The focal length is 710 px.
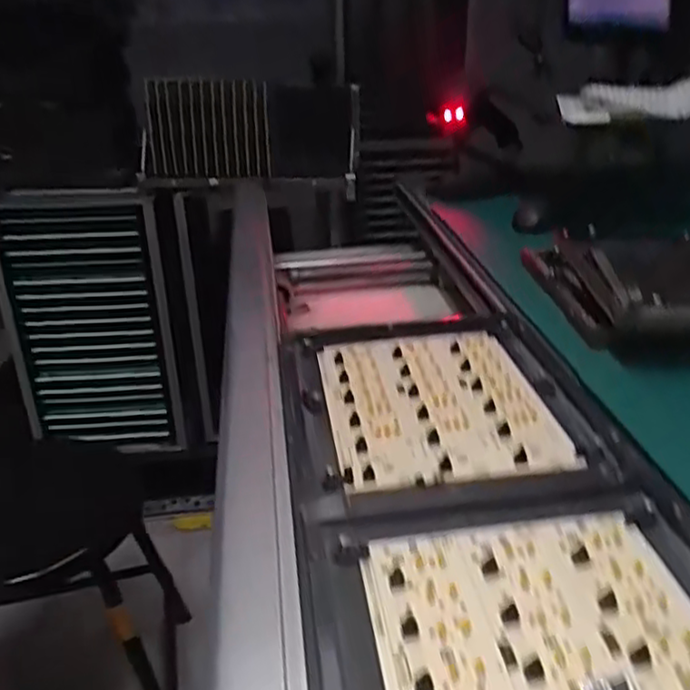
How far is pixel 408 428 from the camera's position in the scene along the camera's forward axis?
0.54m

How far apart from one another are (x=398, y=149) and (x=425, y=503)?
47.79 inches

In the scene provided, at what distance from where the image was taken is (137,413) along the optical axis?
1.50 m

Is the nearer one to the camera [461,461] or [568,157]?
[461,461]

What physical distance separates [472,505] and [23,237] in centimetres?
105.9

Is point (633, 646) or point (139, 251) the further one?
point (139, 251)

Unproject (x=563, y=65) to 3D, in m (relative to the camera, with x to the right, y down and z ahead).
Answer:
(0.337, -0.431, 1.100)

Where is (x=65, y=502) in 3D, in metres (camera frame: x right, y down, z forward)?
(-0.606, 0.342, 1.545)

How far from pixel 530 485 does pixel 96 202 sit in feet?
3.28

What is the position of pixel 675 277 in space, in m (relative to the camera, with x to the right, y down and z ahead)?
(0.329, -0.067, 0.710)

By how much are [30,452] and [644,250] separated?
1273 mm

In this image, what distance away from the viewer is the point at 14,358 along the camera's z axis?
4.692ft

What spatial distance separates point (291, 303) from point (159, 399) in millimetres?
601

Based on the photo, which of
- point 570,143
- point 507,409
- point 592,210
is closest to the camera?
point 507,409

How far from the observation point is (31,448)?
149.3 cm

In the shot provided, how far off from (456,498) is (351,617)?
0.378 feet

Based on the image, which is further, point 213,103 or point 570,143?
point 213,103

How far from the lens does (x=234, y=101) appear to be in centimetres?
139.4

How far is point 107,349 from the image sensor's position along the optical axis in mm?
1413

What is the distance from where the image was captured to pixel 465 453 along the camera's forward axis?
505 mm

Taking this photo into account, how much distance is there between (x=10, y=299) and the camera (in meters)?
1.34

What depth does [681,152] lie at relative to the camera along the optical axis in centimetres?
91.8

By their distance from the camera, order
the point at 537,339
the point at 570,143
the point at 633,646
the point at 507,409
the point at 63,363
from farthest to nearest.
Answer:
the point at 63,363 > the point at 570,143 > the point at 537,339 > the point at 507,409 > the point at 633,646
